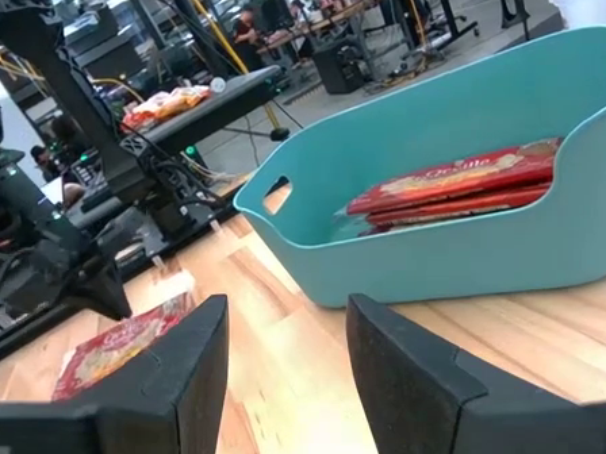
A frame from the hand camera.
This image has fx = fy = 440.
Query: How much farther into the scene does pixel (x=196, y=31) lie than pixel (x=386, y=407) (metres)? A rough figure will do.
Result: Pixel (x=196, y=31) sits 1.30 m further back.
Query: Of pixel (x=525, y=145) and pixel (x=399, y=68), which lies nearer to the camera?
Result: That would be pixel (x=525, y=145).
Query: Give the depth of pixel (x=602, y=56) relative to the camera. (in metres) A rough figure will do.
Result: Somewhere near 0.33 m.
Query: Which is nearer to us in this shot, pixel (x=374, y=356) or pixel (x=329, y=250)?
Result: Pretty sure it's pixel (x=374, y=356).
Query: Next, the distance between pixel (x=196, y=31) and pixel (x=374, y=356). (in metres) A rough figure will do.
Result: My estimate is 1.50 m.
